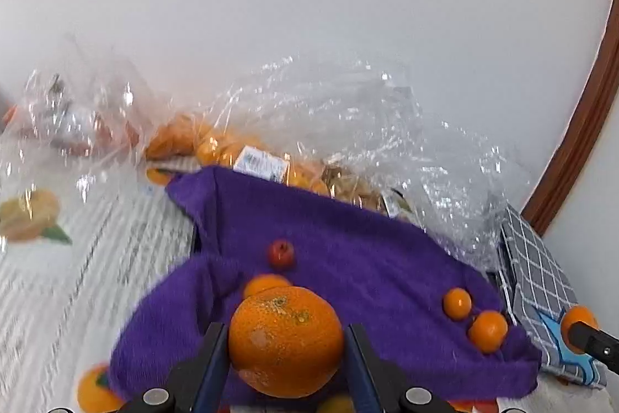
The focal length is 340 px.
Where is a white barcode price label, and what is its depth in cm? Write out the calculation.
Location: (252, 162)
Endpoints: (238, 157), (286, 171)
Span in pixels = √((286 - 238)² + (171 - 157)²) = 50 px
Physical span ≈ 5.9 cm
Depth = focal length × physical span / span in pixels = 340 × 5.9 / 50 = 40.1 cm
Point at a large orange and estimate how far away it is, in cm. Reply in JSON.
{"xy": [286, 334], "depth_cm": 10.9}
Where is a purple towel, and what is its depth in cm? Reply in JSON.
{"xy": [384, 276], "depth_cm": 33.5}
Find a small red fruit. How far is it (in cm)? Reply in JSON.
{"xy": [280, 254], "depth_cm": 27.1}
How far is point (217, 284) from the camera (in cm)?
22.2
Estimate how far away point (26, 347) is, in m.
0.141
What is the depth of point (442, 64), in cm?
45.2
